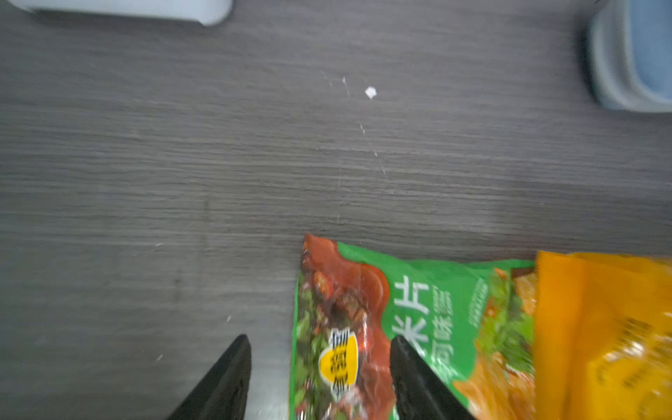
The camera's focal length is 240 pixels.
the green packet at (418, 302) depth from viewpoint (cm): 12
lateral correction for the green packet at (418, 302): right
